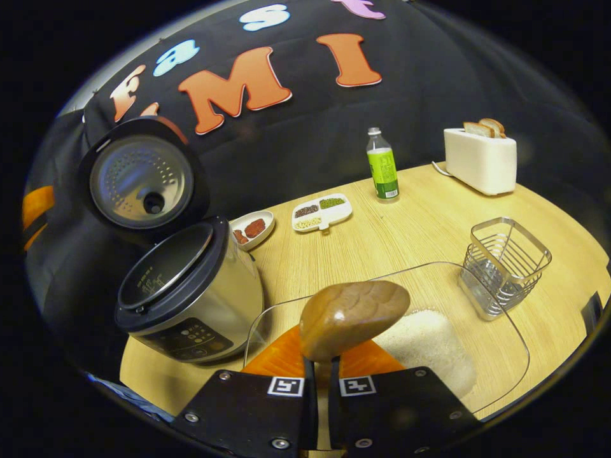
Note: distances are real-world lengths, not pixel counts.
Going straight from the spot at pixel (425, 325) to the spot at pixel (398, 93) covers 29 inches.
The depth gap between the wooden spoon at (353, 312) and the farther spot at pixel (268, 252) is 16 inches.
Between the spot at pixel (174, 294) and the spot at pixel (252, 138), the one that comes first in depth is the spot at pixel (174, 294).
